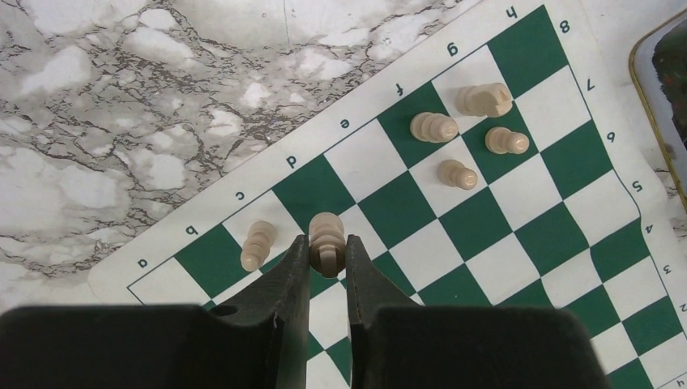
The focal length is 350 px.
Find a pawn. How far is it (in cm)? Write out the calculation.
Position in the image: (504, 141)
Endpoints: (485, 140), (528, 140)
Size in pixels = 528 − 485 = 43 px
Actual size ≈ 2.5 cm
Distance from the camera = focal length × actual size ÷ size in pixels = 350 × 2.5 ÷ 43 = 20.3 cm
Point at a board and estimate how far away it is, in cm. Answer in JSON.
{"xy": [554, 238], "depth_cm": 22.9}
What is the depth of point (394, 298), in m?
0.082
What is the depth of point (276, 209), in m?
0.211
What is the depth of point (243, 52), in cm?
18.9
